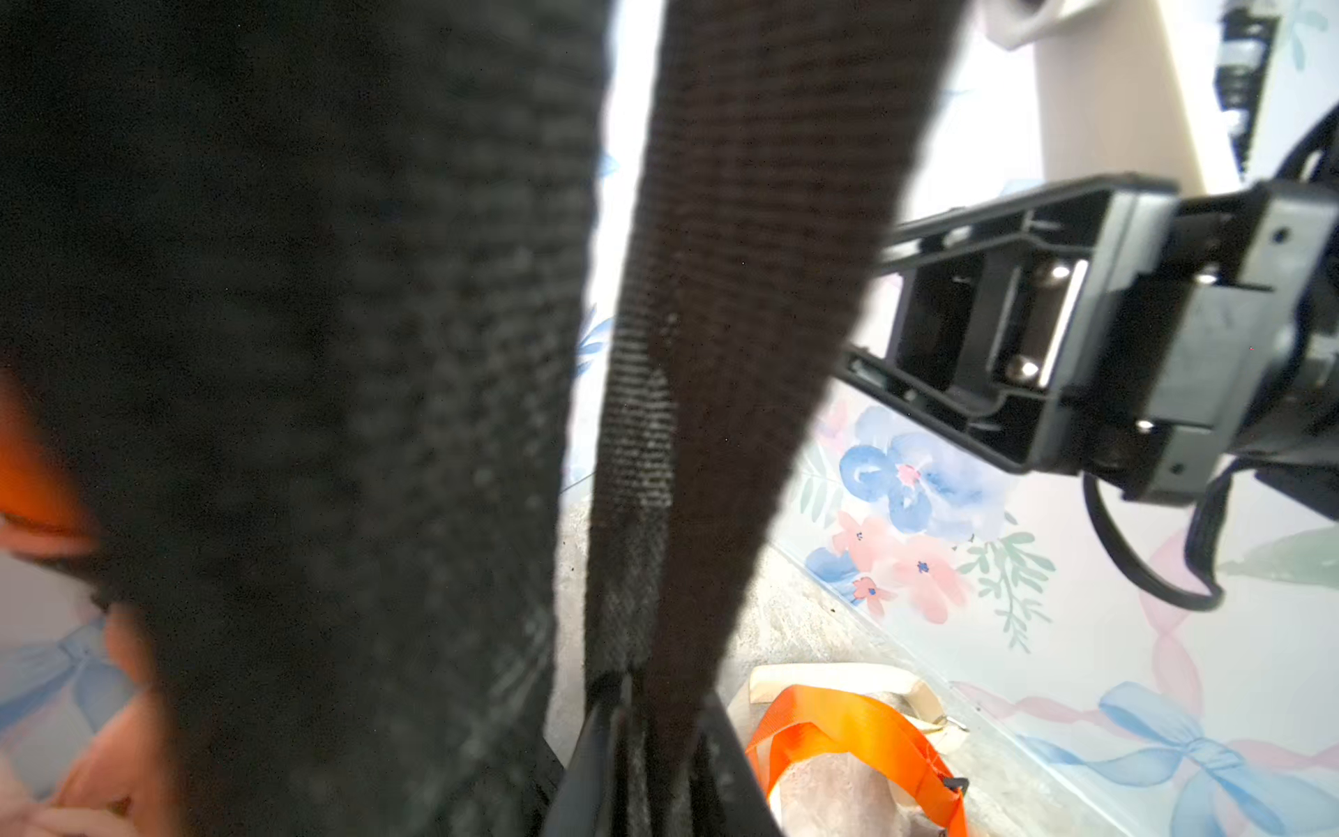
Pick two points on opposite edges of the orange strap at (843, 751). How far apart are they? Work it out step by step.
Physical span ~ 13.8 cm
Edge pixels: (755, 732), (951, 776)
Span in the image = sqrt((951 - 755)**2 + (776 - 732)**2) = 201 px
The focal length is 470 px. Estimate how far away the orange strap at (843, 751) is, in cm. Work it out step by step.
Distance = focal length * physical span / span in the image = 470 * 13.8 / 201 = 32.3 cm
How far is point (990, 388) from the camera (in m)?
0.12
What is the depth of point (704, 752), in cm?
6.9
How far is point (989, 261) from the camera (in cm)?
12.3
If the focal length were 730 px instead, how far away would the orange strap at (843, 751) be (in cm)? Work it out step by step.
Distance = focal length * physical span / span in the image = 730 * 13.8 / 201 = 50.1 cm
